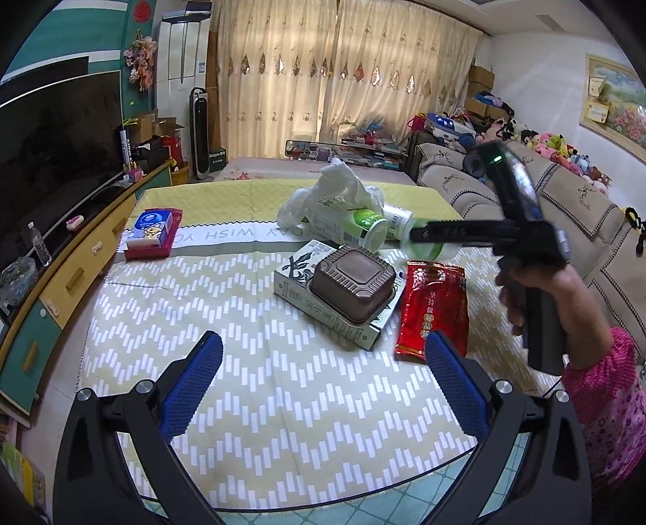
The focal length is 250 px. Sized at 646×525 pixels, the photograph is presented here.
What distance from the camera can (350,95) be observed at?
226.0 centimetres

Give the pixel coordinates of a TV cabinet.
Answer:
(69,279)

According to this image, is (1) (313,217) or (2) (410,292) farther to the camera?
(1) (313,217)

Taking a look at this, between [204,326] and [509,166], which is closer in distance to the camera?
[509,166]

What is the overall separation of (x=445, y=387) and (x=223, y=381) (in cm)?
16.5

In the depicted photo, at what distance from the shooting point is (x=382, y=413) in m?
0.170

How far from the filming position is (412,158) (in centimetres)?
224.6

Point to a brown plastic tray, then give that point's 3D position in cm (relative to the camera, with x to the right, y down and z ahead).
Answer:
(353,283), at (2.7, 1.3, 19.7)

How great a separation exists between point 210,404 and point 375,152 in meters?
2.664

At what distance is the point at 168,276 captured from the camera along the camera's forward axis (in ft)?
0.822

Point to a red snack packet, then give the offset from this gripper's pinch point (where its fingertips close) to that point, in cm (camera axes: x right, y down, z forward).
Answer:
[434,307], offset (11.2, 0.6, 9.4)

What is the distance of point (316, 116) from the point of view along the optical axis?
8.072 ft

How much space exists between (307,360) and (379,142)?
2716 mm

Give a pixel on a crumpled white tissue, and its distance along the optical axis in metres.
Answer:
(335, 190), 0.292 metres

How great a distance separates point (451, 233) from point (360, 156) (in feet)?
8.012

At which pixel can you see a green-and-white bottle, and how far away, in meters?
(363, 230), 0.286 meters

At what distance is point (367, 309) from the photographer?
0.195m

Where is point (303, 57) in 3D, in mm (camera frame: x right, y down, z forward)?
(-177, -2206, 1940)

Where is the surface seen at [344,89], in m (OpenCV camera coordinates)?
(0.264, -1.934, 2.218)

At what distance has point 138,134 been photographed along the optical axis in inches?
50.78

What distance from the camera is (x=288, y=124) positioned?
2436 millimetres

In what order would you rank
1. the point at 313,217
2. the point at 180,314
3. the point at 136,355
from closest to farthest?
the point at 136,355
the point at 180,314
the point at 313,217
